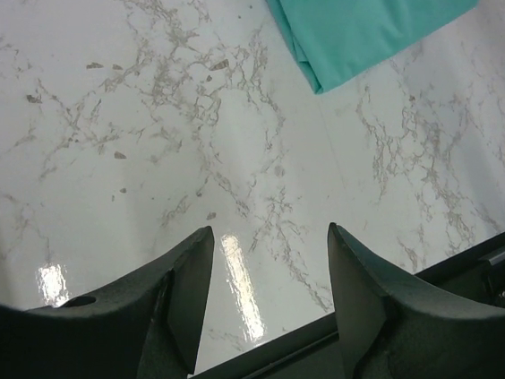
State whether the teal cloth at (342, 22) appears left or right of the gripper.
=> Right
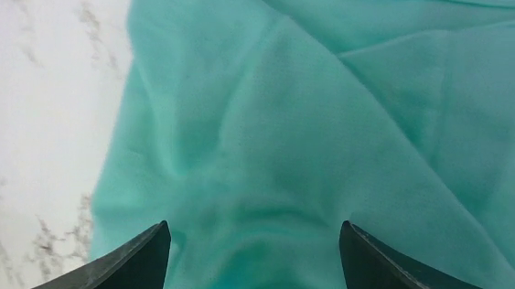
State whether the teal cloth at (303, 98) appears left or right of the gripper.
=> Right
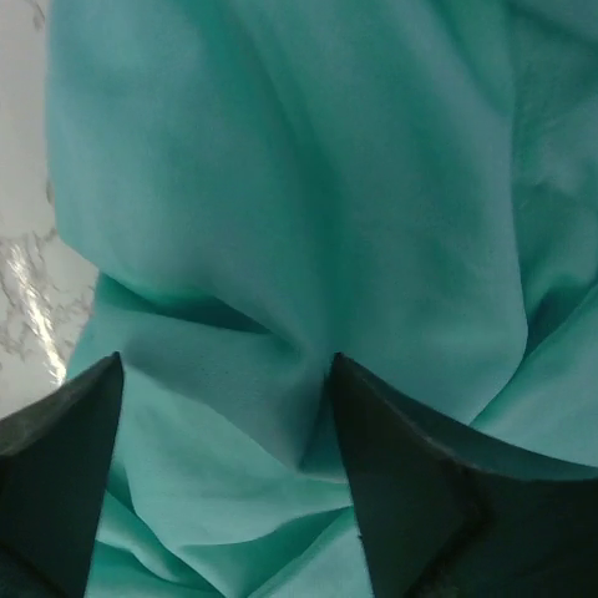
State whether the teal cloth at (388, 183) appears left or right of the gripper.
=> Right
